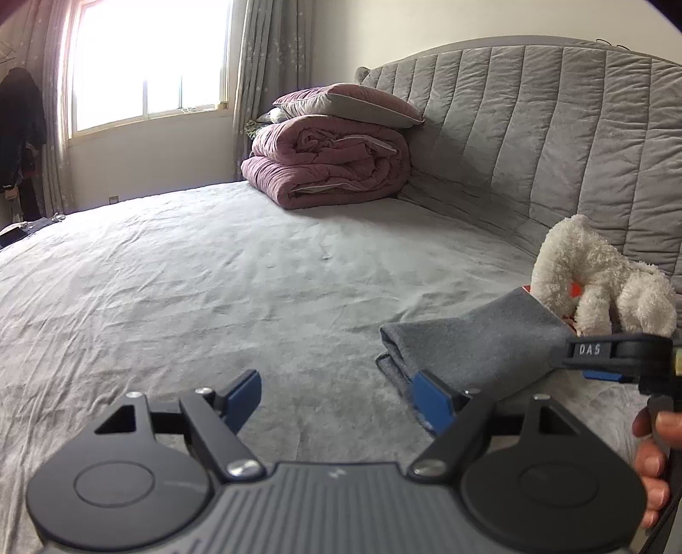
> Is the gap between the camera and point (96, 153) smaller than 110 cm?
no
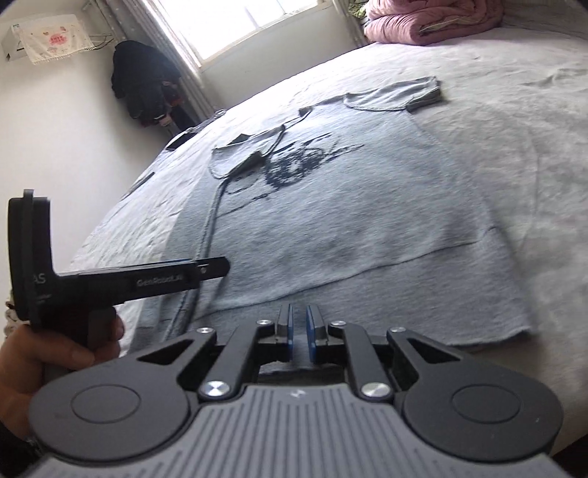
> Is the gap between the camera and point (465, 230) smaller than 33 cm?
yes
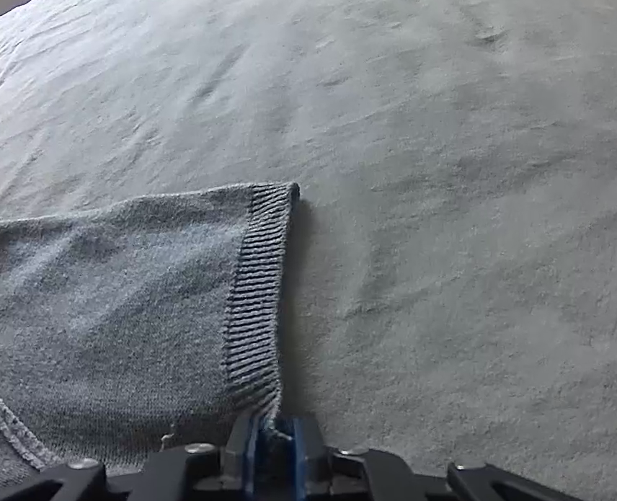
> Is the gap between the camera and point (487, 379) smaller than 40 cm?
yes
